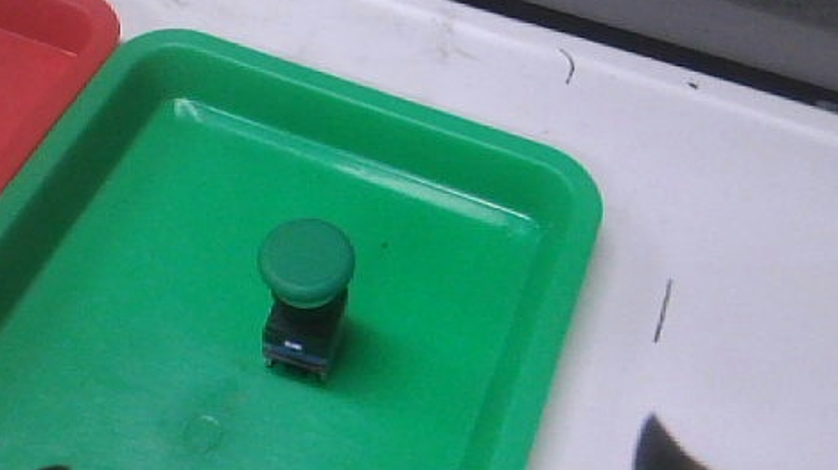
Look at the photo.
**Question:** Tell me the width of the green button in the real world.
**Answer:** 3.6 cm

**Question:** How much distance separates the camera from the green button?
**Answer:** 33.8 cm

